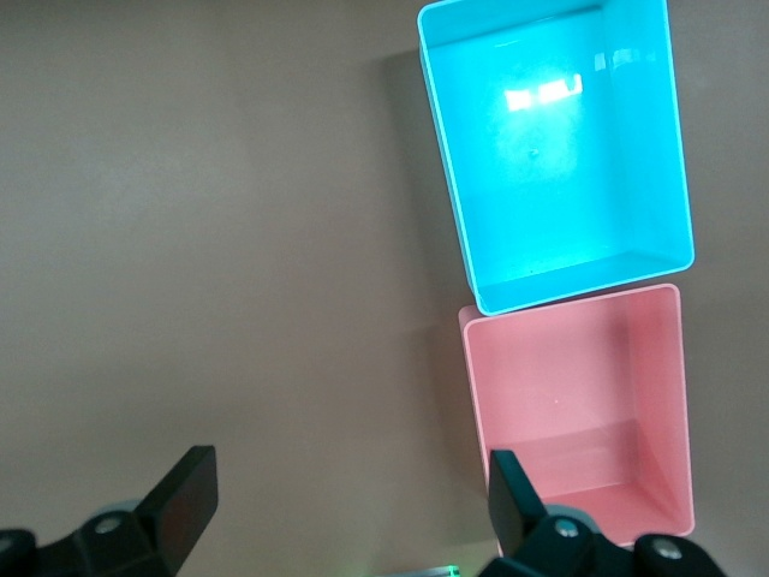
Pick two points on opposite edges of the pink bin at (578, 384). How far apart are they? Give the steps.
Physical size ≈ 25.0 cm
Opposite edges: (479, 433), (685, 409)
Size in the image = √((685 - 479)² + (433 - 409)²) = 207 px
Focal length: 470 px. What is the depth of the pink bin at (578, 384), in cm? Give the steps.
Depth = focal length × physical size / size in the image = 470 × 25.0 / 207 = 56.8 cm
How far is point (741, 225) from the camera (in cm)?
58.4
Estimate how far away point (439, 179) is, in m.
0.574
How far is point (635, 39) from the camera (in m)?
0.498
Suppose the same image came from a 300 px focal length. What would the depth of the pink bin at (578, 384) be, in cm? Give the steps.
Depth = focal length × physical size / size in the image = 300 × 25.0 / 207 = 36.2 cm
